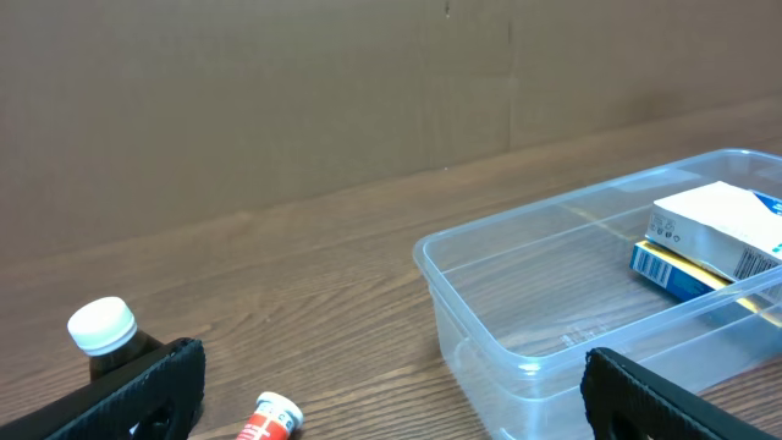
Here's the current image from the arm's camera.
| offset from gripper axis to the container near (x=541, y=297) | 13 cm to the right, 15 cm down |
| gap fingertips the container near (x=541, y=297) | 30 cm |
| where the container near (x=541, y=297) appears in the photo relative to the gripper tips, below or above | above |
